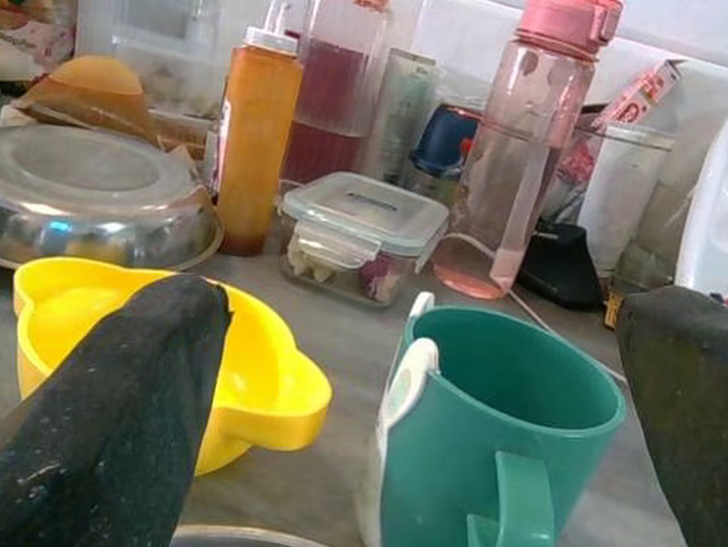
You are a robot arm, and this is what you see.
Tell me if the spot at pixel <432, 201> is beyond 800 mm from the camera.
no

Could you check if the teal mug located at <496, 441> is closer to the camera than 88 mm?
no

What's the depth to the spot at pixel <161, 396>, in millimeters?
70 mm

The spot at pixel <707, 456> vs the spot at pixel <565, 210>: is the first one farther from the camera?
no

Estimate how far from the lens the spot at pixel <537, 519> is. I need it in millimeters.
167 mm

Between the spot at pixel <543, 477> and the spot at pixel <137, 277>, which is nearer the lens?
the spot at pixel <543, 477>

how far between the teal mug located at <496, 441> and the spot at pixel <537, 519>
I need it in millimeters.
24 mm

